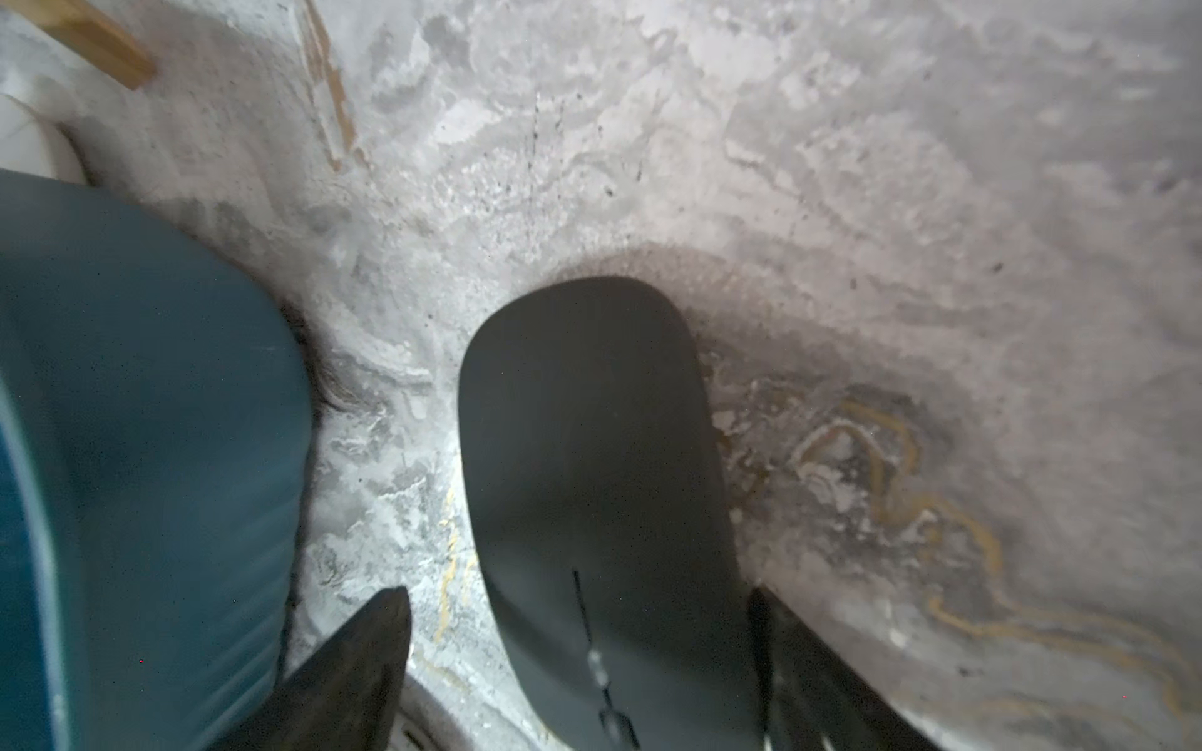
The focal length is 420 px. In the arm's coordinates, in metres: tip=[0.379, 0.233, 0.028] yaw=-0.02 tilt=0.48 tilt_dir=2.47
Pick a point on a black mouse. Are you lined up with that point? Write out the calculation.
Black mouse: at (603, 536)
Where the gripper would land: (581, 610)
Offset right in the picture ≈ 0.007 m
Offset up in the picture ≈ 0.022 m
Picture right, in the arm's axes = (cos(yaw), sin(yaw)) = (cos(-0.02), sin(-0.02)) = (1.000, -0.020)
Picture up, in the arm's axes = (-sin(yaw), cos(yaw)) = (0.020, 1.000)
Move = offset right × picture right + offset up × picture up = 0.007 × (1.000, -0.020) + 0.022 × (0.020, 1.000) = (0.007, 0.022) m
Target = tip + move = (0.379, 0.233) + (0.007, 0.022) = (0.386, 0.255) m
Length of the move = √(0.007² + 0.022²) = 0.023 m
Lined up (within 0.02 m)? 0.023 ≥ 0.02, so no
